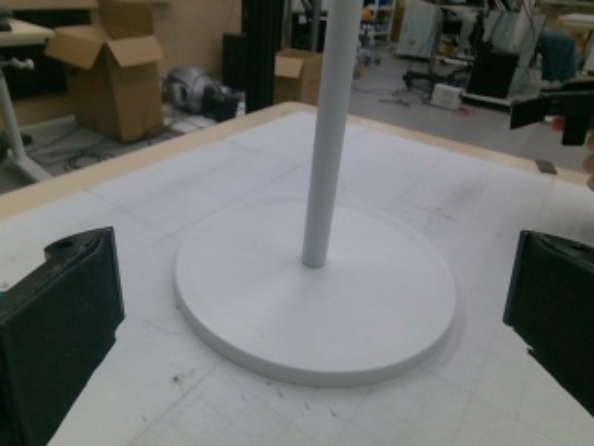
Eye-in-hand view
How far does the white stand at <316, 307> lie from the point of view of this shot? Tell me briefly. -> Around 0.268 m.
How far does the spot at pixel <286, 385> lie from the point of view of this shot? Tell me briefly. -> Around 0.226 m.
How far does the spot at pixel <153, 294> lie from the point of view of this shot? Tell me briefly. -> Around 0.279 m.
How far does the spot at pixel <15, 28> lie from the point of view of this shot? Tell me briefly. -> Around 1.269 m.
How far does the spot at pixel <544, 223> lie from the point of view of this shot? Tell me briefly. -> Around 0.416 m.
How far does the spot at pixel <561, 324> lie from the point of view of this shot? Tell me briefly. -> Around 0.079 m.
